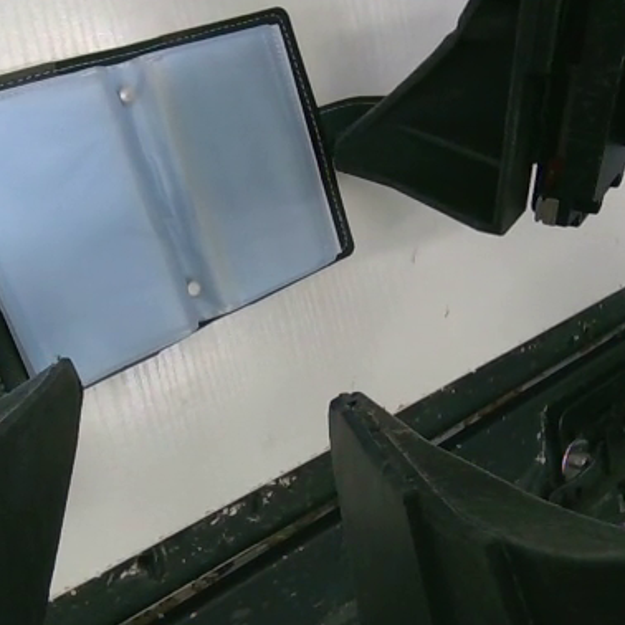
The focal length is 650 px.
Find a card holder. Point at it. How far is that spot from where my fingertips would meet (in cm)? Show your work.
Where the fingertips would meet: pixel (201, 408), depth ~ 14.9 cm
Card holder: pixel (104, 202), depth ~ 21.8 cm
Forward = object depth - fingertip depth = 21.8 - 14.9 = 6.9 cm
Right of the fingertips ~ -3.5 cm
Down from the fingertips ~ -6.1 cm
Straight-line distance = sqrt(forward**2 + right**2 + down**2) = sqrt(6.9**2 + (-3.5)**2 + (-6.1)**2) = 9.9 cm
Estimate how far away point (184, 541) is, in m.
0.26
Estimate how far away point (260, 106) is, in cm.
25.1
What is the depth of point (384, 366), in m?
0.30
